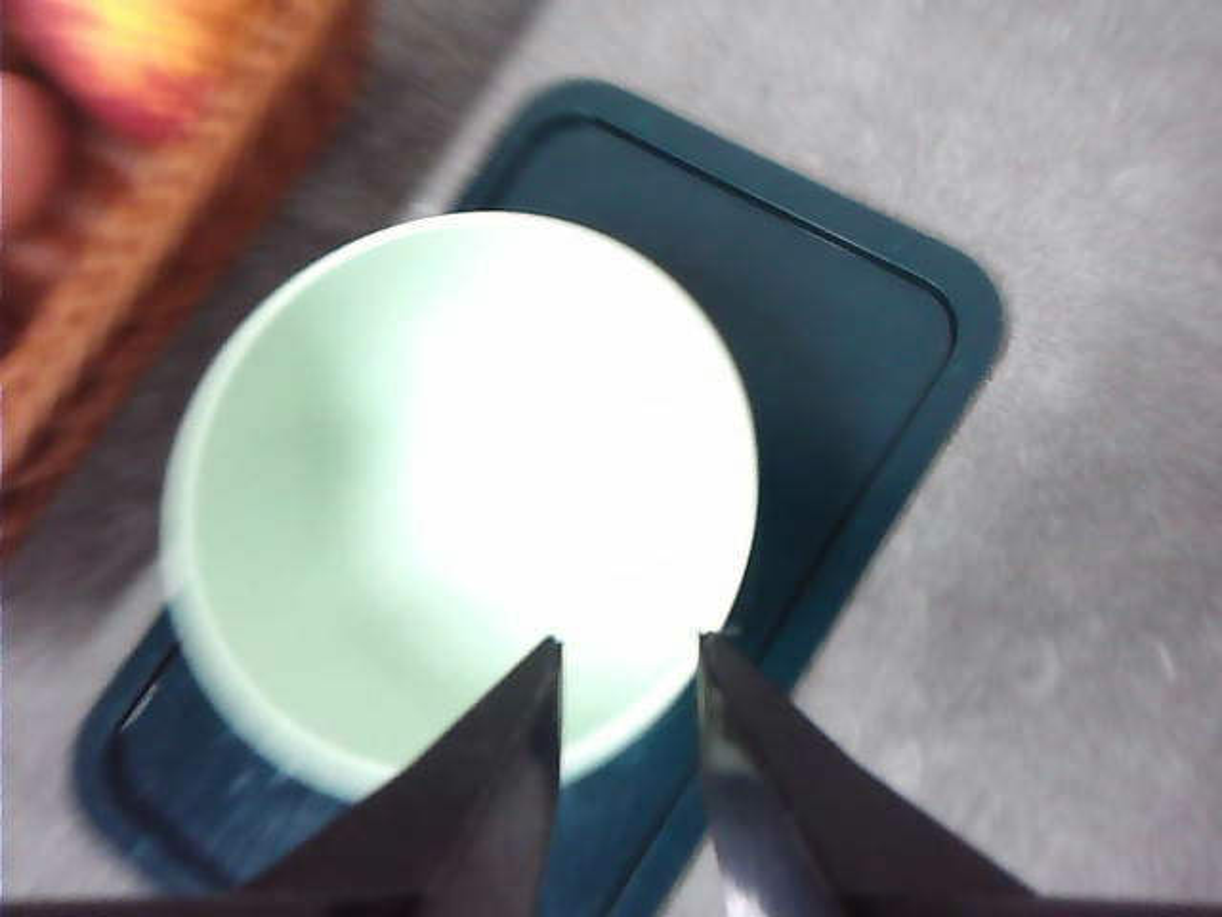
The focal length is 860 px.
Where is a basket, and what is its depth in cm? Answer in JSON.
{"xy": [100, 287], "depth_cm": 21.0}
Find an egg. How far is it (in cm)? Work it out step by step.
Pixel: (31, 113)
Edges: (34, 81), (34, 222)
Apparent size = 222 - 81 = 141 px
Physical size ≈ 4.4 cm
Distance = focal length × physical size / apparent size = 860 × 4.4 / 141 = 26.8 cm
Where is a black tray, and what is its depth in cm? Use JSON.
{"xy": [860, 325], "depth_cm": 24.1}
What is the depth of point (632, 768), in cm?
22.4
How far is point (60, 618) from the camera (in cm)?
25.9
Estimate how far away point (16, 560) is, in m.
0.27
